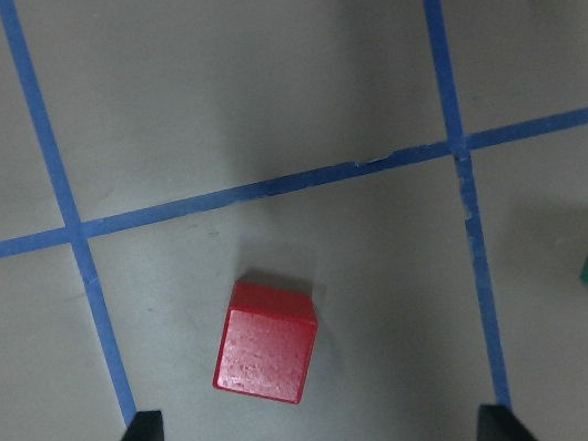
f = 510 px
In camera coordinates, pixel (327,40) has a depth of 25.8 cm.
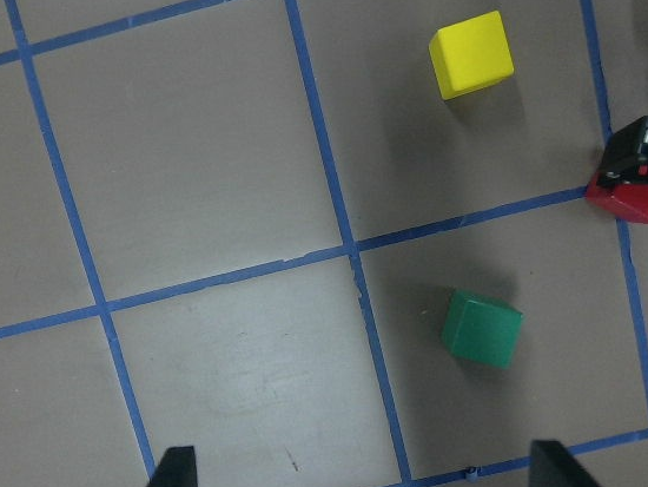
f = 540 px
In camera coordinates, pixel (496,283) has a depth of 49.9 cm.
